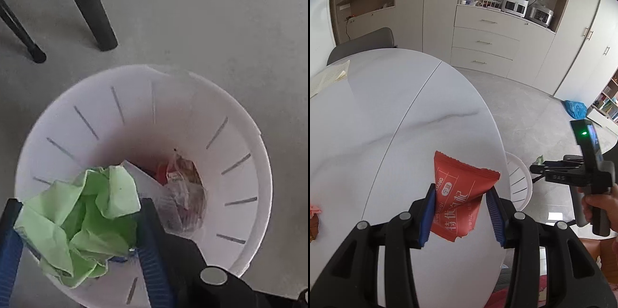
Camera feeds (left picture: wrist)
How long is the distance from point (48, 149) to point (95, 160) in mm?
122

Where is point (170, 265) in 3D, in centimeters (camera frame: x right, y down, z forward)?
(0.5, 2.9, 9.1)

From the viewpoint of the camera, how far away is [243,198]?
15.25 inches

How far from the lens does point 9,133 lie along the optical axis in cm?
89.4

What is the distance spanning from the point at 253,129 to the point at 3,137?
2.462 ft

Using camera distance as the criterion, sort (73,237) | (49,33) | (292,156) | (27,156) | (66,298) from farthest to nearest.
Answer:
1. (49,33)
2. (292,156)
3. (66,298)
4. (27,156)
5. (73,237)

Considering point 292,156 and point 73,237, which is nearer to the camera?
point 73,237

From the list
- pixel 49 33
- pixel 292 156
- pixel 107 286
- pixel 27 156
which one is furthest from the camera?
pixel 49 33

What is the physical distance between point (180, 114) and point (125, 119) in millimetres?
74

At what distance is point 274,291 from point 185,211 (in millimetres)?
488

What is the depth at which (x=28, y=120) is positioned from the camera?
0.90 metres

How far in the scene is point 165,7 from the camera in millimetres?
968

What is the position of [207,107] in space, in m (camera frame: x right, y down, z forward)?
(0.060, -0.049, 0.382)

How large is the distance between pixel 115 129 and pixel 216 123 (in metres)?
0.14

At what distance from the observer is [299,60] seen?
0.93m

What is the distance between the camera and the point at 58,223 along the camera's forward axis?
0.359 feet

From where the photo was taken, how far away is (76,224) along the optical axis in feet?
0.37

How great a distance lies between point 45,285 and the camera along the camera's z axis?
0.81 meters

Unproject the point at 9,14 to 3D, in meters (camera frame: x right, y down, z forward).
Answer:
(-0.333, -0.330, 0.741)

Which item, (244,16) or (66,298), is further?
(244,16)

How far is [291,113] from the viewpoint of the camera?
0.90 metres

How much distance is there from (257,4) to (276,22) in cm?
7.9

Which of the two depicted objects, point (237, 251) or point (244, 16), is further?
point (244, 16)
